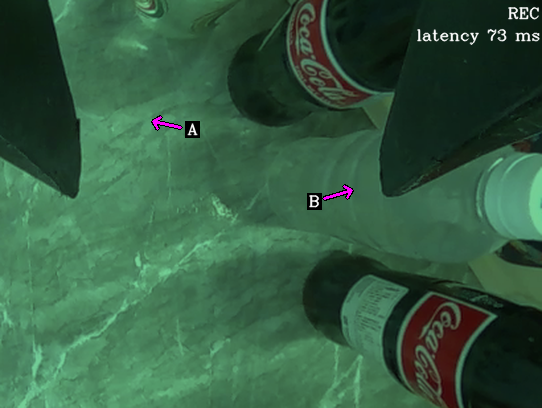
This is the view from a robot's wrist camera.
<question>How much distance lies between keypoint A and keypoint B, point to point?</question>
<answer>approx. 5.8in</answer>
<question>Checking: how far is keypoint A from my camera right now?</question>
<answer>approx. 13.4in</answer>
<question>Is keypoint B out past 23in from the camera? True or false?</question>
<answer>false</answer>
